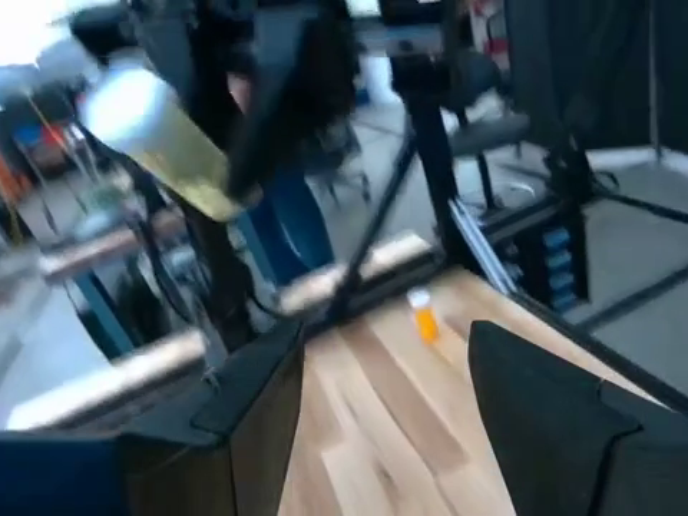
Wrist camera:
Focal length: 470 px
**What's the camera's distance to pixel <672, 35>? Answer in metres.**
Pixel <672, 35> sits about 2.305 metres away.

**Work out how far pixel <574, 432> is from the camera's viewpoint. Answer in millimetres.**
66 millimetres from the camera.

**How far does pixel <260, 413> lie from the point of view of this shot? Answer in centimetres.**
Around 6.7 centimetres.

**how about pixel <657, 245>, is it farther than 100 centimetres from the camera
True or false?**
True

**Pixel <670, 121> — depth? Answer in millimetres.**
2517 millimetres from the camera.

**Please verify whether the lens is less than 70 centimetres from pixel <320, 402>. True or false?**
True

